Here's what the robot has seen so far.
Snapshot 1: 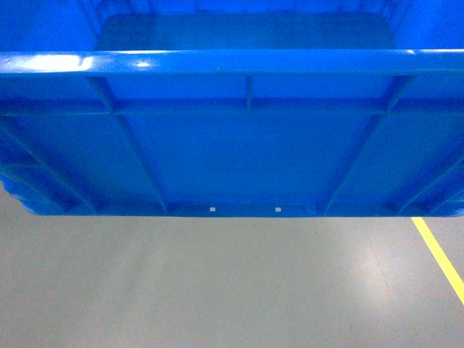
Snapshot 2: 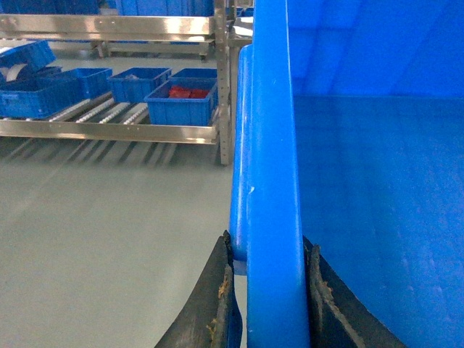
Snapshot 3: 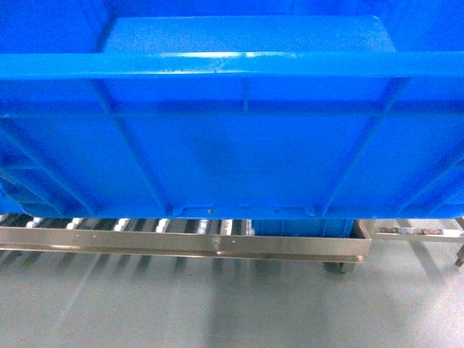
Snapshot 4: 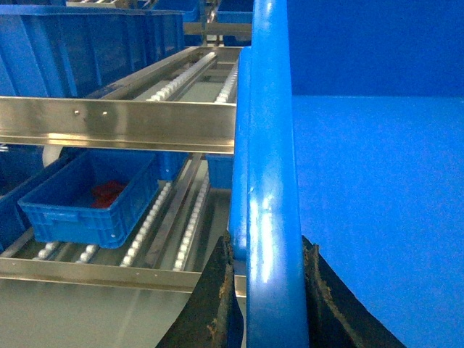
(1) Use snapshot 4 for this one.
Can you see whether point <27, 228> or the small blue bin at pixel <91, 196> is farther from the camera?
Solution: The small blue bin at pixel <91, 196>.
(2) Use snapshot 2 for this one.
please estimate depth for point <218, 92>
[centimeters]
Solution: 149 cm.
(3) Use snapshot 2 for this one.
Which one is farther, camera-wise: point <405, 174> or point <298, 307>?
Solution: Point <405, 174>.
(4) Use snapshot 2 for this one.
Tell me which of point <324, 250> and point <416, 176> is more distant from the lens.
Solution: Point <416, 176>.
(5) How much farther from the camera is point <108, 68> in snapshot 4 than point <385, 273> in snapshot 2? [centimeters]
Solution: 49 cm.
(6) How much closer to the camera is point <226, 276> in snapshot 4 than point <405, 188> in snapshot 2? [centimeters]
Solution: 19 cm.
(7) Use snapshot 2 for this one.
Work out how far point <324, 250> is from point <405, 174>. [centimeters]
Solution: 11 cm.
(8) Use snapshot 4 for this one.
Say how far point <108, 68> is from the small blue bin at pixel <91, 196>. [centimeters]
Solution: 66 cm.
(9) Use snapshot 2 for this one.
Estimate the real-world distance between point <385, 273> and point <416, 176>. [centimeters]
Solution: 10 cm.
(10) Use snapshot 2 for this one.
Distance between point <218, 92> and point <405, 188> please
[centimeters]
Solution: 133 cm.
